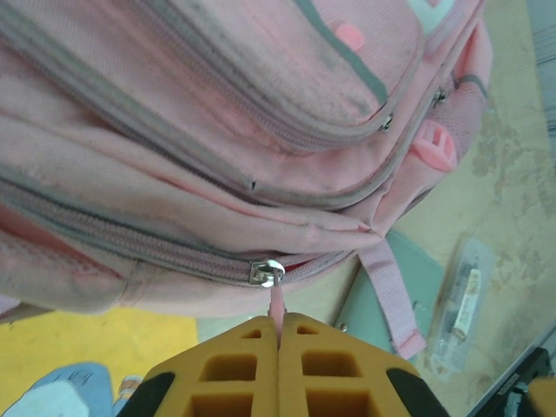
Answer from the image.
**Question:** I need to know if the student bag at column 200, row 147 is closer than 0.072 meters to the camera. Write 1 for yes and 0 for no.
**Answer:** 0

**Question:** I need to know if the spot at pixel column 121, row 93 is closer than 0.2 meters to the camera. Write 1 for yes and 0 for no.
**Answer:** 1

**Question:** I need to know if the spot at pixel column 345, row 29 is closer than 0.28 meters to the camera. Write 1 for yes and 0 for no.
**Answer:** 1

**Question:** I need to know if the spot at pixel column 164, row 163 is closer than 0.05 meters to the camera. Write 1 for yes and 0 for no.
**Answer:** 0

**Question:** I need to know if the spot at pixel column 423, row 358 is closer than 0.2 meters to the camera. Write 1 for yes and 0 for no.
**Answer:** 0

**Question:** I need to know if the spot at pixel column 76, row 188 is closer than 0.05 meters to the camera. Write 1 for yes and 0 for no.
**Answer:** 0

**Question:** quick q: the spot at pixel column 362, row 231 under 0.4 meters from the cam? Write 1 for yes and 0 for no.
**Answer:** 1

